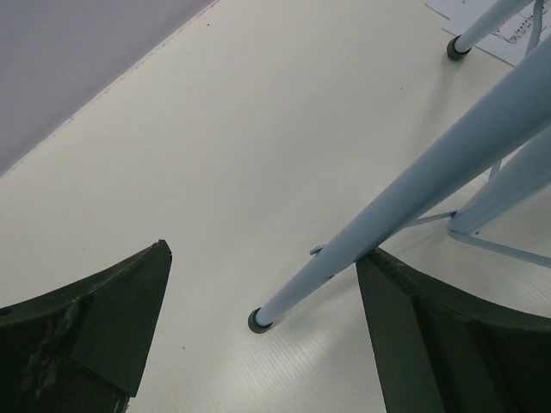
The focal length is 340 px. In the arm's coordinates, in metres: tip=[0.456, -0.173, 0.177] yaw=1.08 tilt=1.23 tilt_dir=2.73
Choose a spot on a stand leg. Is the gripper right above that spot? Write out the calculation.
Stand leg: pixel (513, 112)
Where the gripper would land: (313, 290)
Offset right in the image ≈ 0.077 m
Offset up in the image ≈ 0.011 m
Image right, in the arm's axes = (cos(yaw), sin(yaw)) = (cos(1.08), sin(1.08)) = (0.471, 0.882)
Image up, in the arm's axes = (-sin(yaw), cos(yaw)) = (-0.882, 0.471)
Move = offset right * image right + offset up * image up = 0.077 * (0.471, 0.882) + 0.011 * (-0.882, 0.471) = (0.027, 0.073) m
Goal = tip + move = (0.456, -0.173) + (0.027, 0.073) = (0.483, -0.100) m
Distance to move = sqrt(0.027^2 + 0.073^2) = 0.078 m
Lined up (within 0.02 m)? 0.078 >= 0.02, so no
